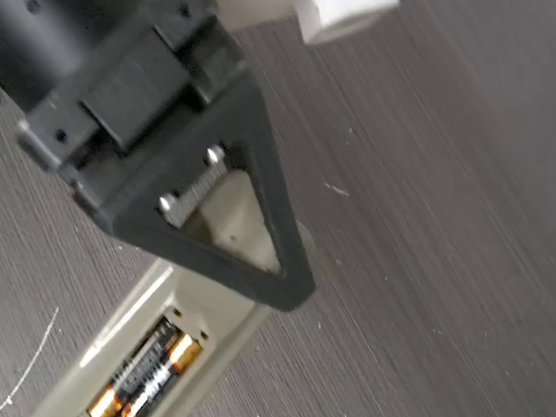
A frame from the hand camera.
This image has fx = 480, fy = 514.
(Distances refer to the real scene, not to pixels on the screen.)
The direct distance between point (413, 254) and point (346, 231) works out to 6.1 cm.
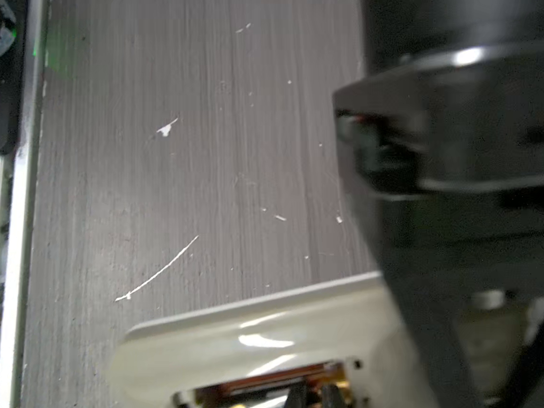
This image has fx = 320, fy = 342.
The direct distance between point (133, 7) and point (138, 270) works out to 23.7 cm.
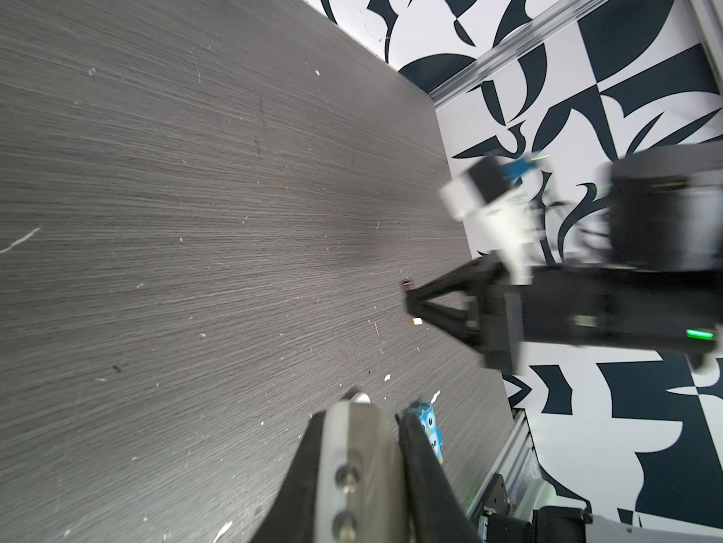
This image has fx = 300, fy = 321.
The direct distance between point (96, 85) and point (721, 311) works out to 42.5 cm.
